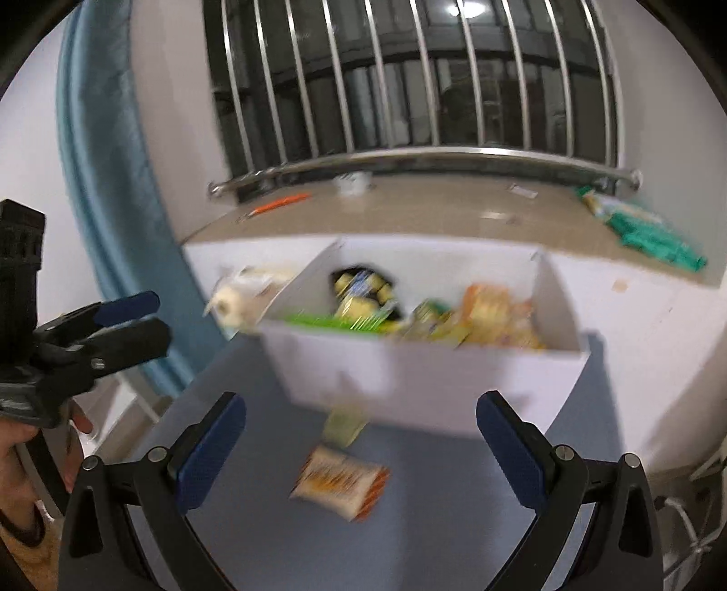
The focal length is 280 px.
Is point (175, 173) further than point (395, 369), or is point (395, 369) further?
point (175, 173)

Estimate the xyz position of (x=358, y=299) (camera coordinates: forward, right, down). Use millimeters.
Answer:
(366, 0, -19)

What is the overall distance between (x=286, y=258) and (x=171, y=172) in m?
0.474

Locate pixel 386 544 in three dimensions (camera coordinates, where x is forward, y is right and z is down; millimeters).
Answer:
(174, 24, 193)

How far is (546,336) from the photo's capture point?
252 mm

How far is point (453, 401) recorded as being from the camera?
0.724ft

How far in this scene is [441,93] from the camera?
575mm

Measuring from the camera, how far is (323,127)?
74.0cm

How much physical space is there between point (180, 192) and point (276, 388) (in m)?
0.628

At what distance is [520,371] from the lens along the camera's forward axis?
0.582ft

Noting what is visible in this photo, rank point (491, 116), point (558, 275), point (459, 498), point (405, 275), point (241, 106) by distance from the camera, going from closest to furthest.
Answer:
1. point (459, 498)
2. point (558, 275)
3. point (405, 275)
4. point (491, 116)
5. point (241, 106)

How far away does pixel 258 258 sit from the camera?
0.501 metres

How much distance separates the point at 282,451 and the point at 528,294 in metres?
0.368

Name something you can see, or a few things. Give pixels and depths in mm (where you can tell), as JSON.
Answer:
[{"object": "small pale green packet", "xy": [346, 423], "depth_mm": 265}, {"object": "orange-and-white snack packet", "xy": [341, 481], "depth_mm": 216}, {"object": "blue curtain", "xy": [114, 205]}]

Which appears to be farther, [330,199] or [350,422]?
[330,199]

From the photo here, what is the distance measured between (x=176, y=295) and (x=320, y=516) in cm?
60.3

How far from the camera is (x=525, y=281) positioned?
0.329 m

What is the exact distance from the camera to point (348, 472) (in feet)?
0.739
